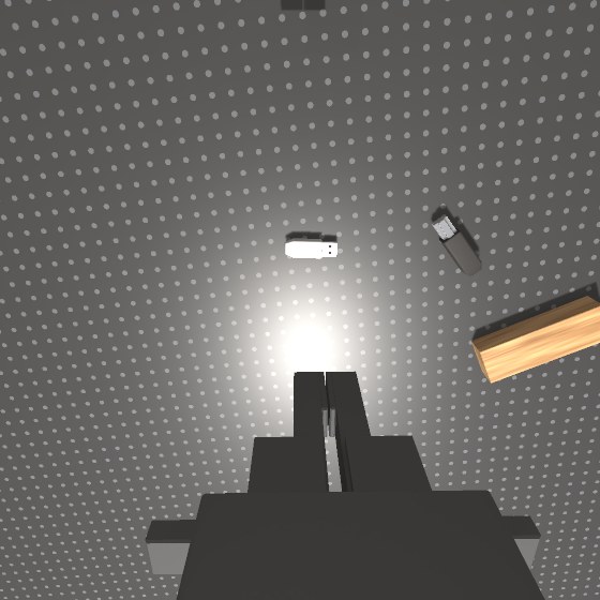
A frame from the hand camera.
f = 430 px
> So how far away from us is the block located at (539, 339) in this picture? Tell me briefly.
The block located at (539, 339) sits about 14.0 inches away.
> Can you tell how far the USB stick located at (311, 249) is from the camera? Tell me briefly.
Roughly 13.3 inches from the viewpoint.
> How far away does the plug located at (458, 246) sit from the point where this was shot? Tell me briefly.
13.1 inches, roughly.
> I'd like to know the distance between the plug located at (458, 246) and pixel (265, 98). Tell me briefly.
Close to 7.1 inches.
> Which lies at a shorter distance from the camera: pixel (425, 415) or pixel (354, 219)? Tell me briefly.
Pixel (354, 219) is nearer.
